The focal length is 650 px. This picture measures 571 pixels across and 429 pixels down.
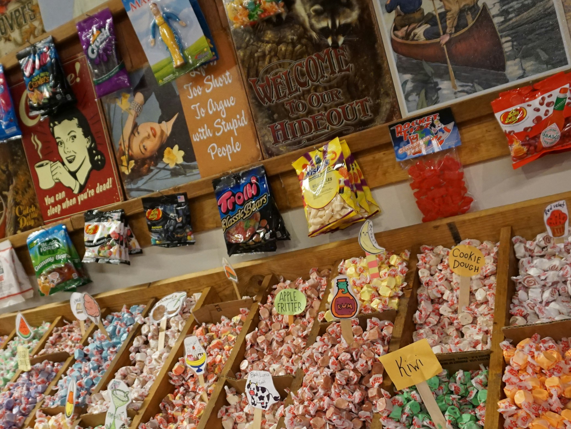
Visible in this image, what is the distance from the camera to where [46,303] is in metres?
3.23

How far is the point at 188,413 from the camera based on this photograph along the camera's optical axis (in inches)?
78.4

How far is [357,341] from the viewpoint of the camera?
6.18ft

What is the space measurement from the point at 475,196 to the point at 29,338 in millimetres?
2043

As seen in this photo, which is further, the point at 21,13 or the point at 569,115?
the point at 21,13

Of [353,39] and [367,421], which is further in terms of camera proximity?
[353,39]

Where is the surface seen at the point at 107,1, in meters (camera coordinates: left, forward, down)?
(0.77, 2.77, -0.92)

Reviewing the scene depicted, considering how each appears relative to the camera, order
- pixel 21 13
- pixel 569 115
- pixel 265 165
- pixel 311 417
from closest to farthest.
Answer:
pixel 311 417 → pixel 569 115 → pixel 265 165 → pixel 21 13

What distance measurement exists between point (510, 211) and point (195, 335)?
111 cm

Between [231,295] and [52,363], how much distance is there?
2.75 ft

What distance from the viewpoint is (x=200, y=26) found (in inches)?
98.3

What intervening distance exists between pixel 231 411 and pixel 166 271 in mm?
1065

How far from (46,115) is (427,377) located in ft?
7.29

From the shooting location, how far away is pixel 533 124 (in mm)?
2071

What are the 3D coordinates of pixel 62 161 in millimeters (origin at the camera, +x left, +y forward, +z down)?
(1069, 3016, -254)

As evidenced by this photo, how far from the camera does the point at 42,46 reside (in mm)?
2841

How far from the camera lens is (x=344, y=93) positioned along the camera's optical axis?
2386 mm

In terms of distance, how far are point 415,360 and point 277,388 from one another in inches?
20.9

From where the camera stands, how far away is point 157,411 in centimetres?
205

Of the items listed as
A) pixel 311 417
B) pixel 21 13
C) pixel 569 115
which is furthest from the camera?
pixel 21 13

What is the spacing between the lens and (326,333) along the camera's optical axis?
6.57 ft

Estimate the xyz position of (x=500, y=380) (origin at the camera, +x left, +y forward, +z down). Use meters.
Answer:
(-0.49, 1.55, 0.38)
